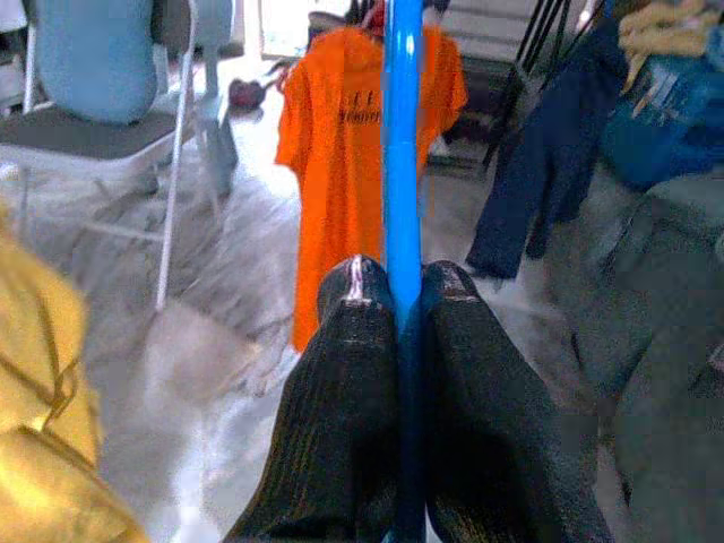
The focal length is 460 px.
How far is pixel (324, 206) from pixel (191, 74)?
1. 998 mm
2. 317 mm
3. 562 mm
3.
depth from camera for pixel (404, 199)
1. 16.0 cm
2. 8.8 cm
2.
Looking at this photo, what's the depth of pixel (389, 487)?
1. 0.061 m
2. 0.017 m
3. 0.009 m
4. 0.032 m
1.
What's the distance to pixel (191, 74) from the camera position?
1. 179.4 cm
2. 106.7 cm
2.
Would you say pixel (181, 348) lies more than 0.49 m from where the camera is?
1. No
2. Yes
2.
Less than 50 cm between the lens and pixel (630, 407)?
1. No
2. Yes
1.
